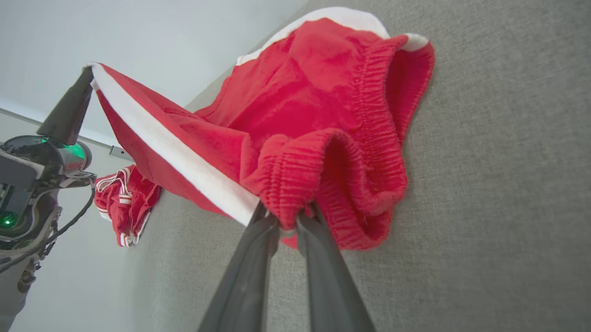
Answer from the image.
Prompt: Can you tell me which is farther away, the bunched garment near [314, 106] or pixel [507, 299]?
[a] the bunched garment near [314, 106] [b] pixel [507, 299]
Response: a

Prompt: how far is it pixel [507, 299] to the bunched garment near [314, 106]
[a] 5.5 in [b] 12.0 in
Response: a

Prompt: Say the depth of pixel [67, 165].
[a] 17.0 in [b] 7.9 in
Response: b

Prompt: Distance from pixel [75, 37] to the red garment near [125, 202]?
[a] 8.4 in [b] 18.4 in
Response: b

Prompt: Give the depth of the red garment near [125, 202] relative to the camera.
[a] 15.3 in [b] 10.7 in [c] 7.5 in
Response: a

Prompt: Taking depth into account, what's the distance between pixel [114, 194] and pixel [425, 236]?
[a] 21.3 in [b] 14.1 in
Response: a

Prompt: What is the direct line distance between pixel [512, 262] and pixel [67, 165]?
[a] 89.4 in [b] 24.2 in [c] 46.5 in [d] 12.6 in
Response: d

